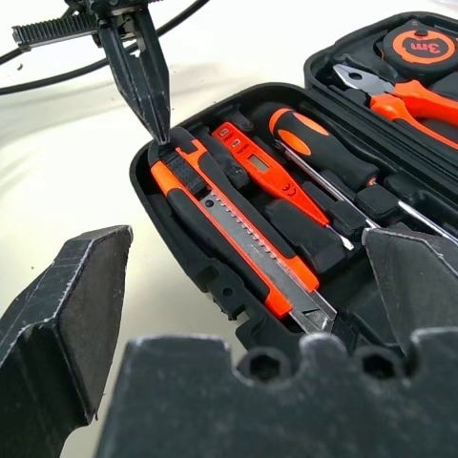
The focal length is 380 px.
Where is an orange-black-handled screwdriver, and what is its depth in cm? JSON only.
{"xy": [309, 138], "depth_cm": 24.0}
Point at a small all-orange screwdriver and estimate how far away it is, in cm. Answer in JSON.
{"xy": [257, 161], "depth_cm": 23.7}
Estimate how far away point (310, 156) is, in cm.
23.7
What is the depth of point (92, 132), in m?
0.300
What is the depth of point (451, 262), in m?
0.069
